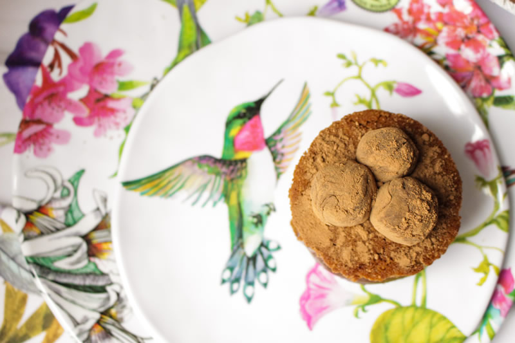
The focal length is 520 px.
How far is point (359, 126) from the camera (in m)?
0.26
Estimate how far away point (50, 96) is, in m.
0.30
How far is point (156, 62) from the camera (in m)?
0.31
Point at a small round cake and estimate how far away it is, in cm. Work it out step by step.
Location: (395, 183)
Opposite edges: (293, 230), (454, 165)
Span in pixels = √((454 − 293)² + (230 − 165)²) = 174 px
Real span ≈ 8.2 cm
Depth = focal length × real span / span in pixels = 520 × 8.2 / 174 = 24.5 cm
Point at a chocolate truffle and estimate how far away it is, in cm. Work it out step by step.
Location: (405, 211)
Opposite edges: (391, 240), (419, 181)
Span in pixels = √((419 − 391)² + (240 − 181)²) = 65 px
Real span ≈ 2.9 cm
Depth = focal length × real span / span in pixels = 520 × 2.9 / 65 = 23.2 cm
